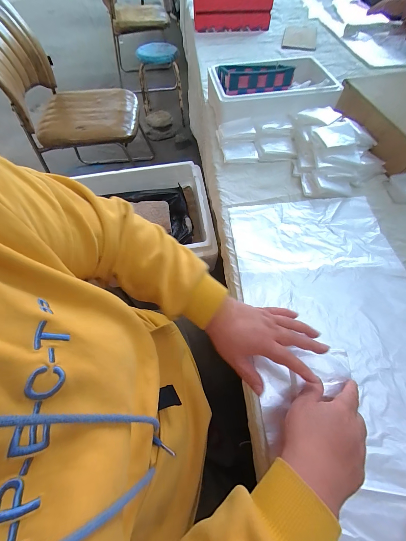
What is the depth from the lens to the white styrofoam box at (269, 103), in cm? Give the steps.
Edge pixels: (208, 101), (340, 84)
Physical size across the view: about 37.7 cm
Size in the image = sqrt((340 - 208)^2 + (101 - 84)^2) = 133 px
Focal length: about 220 px
Distance = focal length * physical size / size in the image = 220 * 37.7 / 133 = 62.4 cm
